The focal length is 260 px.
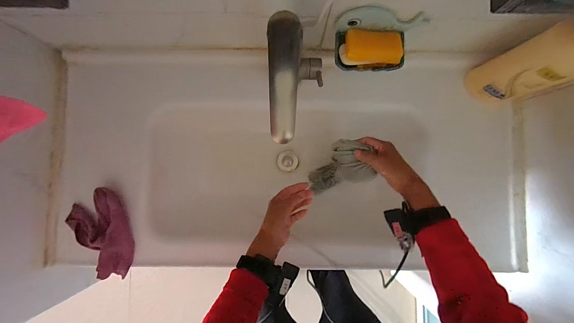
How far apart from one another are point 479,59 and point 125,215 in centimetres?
83.2

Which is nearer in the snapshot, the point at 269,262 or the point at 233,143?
the point at 269,262

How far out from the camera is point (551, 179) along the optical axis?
0.515 m

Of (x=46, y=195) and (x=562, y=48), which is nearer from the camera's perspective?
(x=562, y=48)

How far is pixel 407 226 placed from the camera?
43.3cm

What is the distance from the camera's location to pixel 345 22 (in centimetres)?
45.4

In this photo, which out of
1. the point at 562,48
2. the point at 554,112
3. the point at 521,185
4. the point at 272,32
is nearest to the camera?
the point at 272,32

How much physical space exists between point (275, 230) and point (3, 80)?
1.857ft

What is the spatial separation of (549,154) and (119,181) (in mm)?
898

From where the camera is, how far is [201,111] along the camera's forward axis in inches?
25.75

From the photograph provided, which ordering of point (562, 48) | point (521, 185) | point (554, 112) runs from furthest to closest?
1. point (521, 185)
2. point (554, 112)
3. point (562, 48)

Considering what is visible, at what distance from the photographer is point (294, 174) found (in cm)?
71.3

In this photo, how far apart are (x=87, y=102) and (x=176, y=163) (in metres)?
0.220

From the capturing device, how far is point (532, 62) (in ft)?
1.481

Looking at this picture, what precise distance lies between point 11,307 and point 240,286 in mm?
478

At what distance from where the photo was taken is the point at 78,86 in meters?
0.555

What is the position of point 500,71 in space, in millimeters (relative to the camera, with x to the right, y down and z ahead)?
(425, -180, 513)

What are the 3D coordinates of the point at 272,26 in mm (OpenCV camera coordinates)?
(-19, -185, 353)

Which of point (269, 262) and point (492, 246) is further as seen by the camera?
point (492, 246)

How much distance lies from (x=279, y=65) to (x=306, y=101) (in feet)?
1.090

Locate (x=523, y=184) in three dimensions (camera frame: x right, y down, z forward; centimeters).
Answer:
(51.7, 5.0, 56.2)

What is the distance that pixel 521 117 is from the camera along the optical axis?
22.21 inches

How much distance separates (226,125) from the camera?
69.0 centimetres
